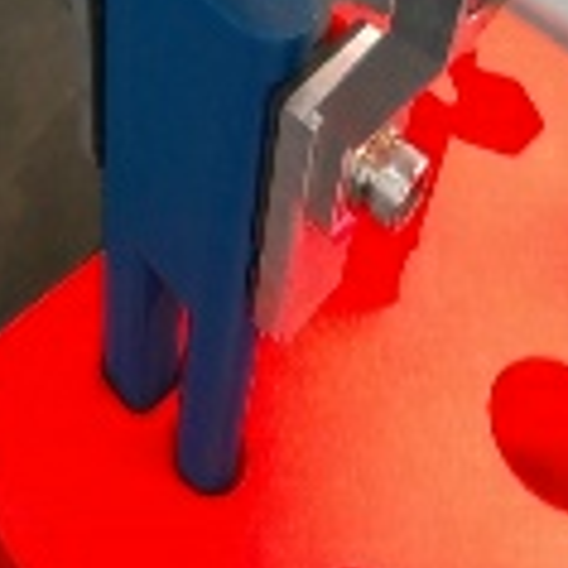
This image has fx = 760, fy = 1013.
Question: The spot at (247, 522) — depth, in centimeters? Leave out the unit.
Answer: 17.1

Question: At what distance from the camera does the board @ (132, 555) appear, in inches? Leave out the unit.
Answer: 6.4

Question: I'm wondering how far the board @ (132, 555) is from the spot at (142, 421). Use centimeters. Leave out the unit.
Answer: 2.7

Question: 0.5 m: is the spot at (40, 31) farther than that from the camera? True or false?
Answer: False

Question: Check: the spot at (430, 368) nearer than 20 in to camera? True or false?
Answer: True

